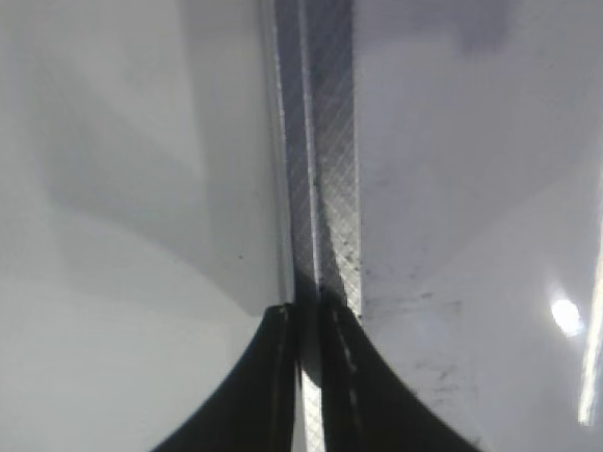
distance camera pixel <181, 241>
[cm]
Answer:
~11.4 centimetres
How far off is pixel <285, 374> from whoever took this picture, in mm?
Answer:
~89 millimetres
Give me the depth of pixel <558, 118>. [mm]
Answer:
~113 millimetres
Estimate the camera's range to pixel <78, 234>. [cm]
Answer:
~10.9 centimetres
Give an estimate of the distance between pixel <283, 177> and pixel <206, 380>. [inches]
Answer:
~2.2 inches
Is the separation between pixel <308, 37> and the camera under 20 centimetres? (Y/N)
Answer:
Y
